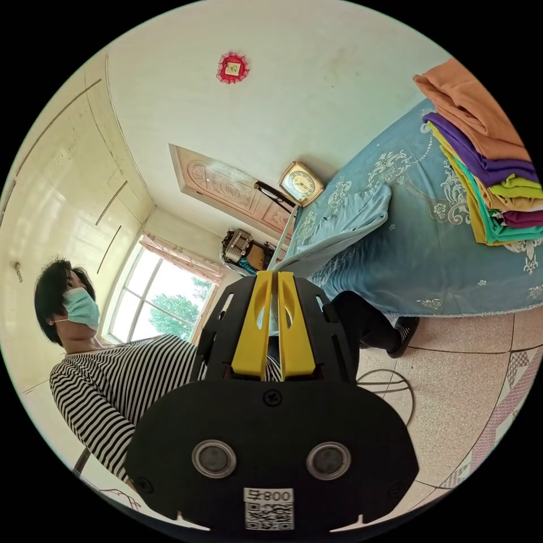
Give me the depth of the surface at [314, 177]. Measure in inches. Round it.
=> 51 in
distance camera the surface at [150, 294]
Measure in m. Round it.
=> 3.25 m
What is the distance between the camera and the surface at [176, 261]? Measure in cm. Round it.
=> 326 cm
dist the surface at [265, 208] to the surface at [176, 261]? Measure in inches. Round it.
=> 96 in
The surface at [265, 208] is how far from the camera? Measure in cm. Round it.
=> 232 cm
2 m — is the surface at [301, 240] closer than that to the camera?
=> yes
